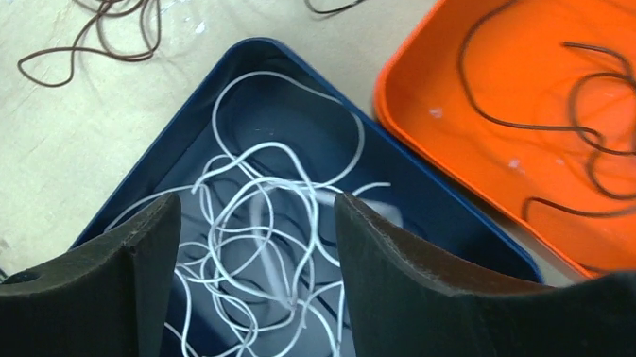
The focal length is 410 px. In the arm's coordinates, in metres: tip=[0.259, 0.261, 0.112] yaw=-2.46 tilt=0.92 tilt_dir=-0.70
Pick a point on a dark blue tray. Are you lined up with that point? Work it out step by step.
Dark blue tray: at (277, 113)
Going straight down, the gripper lands at: (297, 184)
Error right in the picture ≈ -0.014 m
Error up in the picture ≈ 0.043 m
Picture right, in the arm's axes = (cos(yaw), sin(yaw)) = (cos(-2.46), sin(-2.46)) = (-0.777, -0.630)
Picture up, in the arm's axes = (-sin(yaw), cos(yaw)) = (0.630, -0.777)
Move = error right × picture right + error up × picture up = -0.014 × (-0.777, -0.630) + 0.043 × (0.630, -0.777) = (0.038, -0.025) m
Goal = tip + move = (0.259, 0.261) + (0.038, -0.025) = (0.297, 0.236) m
Length of the move = √(0.038² + (-0.025)²) = 0.045 m
Lined up (within 0.02 m)? 0.045 ≥ 0.02, so no
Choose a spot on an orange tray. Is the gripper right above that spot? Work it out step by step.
Orange tray: at (591, 6)
Going straight down, the gripper lands at: (297, 184)
Error right in the picture ≈ 0.153 m
Error up in the picture ≈ 0.095 m
Picture right, in the arm's axes = (cos(yaw), sin(yaw)) = (cos(-2.46), sin(-2.46)) = (-0.777, -0.630)
Picture up, in the arm's axes = (-sin(yaw), cos(yaw)) = (0.630, -0.777)
Move = error right × picture right + error up × picture up = 0.153 × (-0.777, -0.630) + 0.095 × (0.630, -0.777) = (-0.059, -0.170) m
Goal = tip + move = (0.259, 0.261) + (-0.059, -0.170) = (0.200, 0.091) m
Length of the move = √((-0.059)² + (-0.170)²) = 0.180 m
Lined up (within 0.02 m)? 0.180 ≥ 0.02, so no
